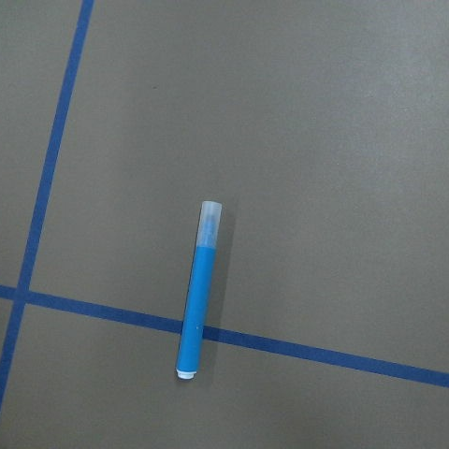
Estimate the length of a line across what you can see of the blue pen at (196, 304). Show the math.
Real size ≈ 13.3 cm
Endpoints: (185, 378), (212, 201)
Size in the image = √((212 - 185)² + (378 - 201)²) = 179 px
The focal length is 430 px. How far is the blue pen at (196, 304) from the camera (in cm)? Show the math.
Distance from the camera = focal length × real size / size in the image = 430 × 13.3 / 179 = 31.9 cm
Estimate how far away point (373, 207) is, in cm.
33.6
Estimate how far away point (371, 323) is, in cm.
32.5
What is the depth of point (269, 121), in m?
0.350
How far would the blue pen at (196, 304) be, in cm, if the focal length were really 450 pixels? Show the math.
Distance from the camera = focal length × real size / size in the image = 450 × 13.3 / 179 = 33.4 cm
